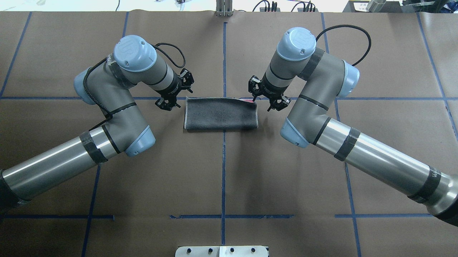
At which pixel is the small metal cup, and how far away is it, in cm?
(373, 6), 108.1 cm
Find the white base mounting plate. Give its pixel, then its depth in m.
(201, 251), 0.706 m
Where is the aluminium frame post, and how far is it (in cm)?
(224, 8), 98.9 cm
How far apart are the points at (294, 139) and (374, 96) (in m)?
0.51
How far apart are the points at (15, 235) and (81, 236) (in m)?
0.19
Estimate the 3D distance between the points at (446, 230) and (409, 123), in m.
0.34
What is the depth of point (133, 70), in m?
0.54
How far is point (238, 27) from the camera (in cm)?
101.7
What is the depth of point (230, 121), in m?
0.85
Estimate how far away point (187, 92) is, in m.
0.90
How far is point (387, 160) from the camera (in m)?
0.51
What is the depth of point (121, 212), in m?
0.76
